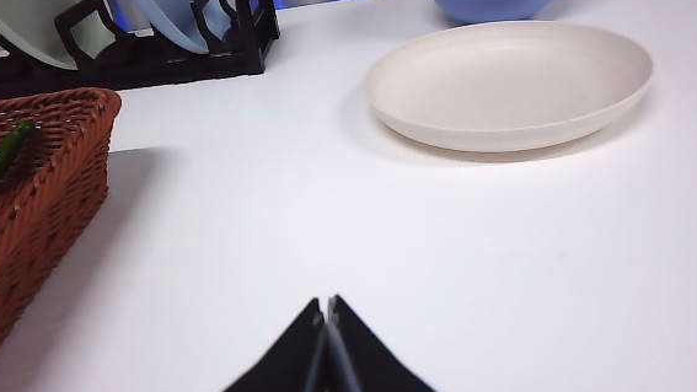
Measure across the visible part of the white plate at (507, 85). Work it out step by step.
True span: about 19.0 cm
Edges: (368, 95), (650, 77)
Apparent span = sqrt((650 - 368)^2 + (95 - 77)^2) = 283 px
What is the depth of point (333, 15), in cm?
69.1
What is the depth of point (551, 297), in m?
0.26
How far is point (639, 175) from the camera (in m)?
0.32
